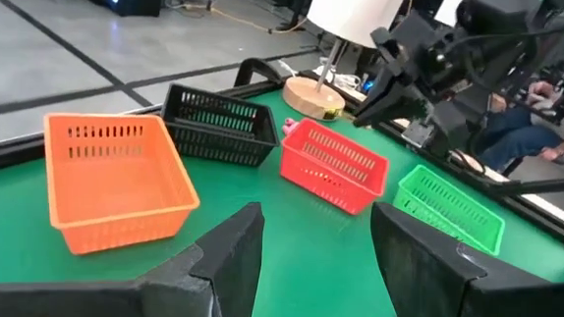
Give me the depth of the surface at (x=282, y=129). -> Around 1.9 feet.
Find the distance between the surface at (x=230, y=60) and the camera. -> Around 8.9 feet.
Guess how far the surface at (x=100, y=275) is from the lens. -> Around 0.9 feet.
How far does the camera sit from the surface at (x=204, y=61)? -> Around 8.3 feet.
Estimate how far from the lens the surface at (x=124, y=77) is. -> Around 6.3 feet.
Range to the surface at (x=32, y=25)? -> Around 6.7 feet.
